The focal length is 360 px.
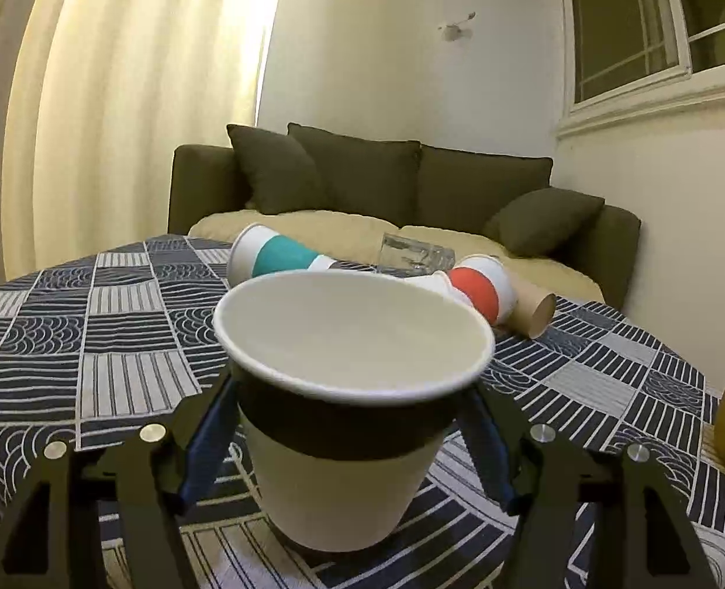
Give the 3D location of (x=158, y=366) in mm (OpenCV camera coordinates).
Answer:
(-132, 49, 205)

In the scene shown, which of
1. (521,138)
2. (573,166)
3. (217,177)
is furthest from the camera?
(521,138)

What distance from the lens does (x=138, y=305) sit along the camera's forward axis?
0.934 feet

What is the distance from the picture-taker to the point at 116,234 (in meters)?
0.907

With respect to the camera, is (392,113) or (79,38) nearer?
(79,38)

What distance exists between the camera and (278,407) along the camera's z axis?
0.072 meters

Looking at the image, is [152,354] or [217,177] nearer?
[152,354]

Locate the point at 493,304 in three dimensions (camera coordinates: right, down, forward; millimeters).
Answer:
(115, 9, 301)

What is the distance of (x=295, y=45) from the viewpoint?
1.365 meters

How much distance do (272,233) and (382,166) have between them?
1.079 m

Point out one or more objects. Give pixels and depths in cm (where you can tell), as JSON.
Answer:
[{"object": "black band", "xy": [349, 411]}, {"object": "brown paper cup", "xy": [531, 308], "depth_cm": 31.9}, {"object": "dark sofa", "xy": [408, 177], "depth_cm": 132.9}, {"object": "patterned tablecloth", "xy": [57, 353], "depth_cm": 17.8}]

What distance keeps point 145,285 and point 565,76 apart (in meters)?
1.735

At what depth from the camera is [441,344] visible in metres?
0.103

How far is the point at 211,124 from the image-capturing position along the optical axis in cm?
129.0

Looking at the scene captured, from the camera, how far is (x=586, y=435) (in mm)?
186

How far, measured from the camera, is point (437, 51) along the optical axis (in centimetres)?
128.9

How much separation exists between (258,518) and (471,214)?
1.303 metres

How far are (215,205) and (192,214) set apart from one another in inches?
3.24
